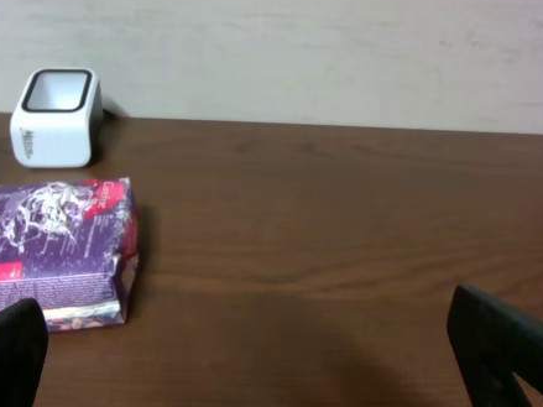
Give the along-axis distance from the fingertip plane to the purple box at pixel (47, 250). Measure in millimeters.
Close to 153 millimeters.
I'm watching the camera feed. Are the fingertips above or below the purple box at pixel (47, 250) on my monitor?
The fingertips appear below the purple box at pixel (47, 250) in the image.
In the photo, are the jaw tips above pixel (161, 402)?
Yes.
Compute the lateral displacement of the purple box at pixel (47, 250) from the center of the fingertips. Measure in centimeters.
Just about 12.9 centimeters left.
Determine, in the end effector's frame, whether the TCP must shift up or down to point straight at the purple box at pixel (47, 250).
You'd move down.
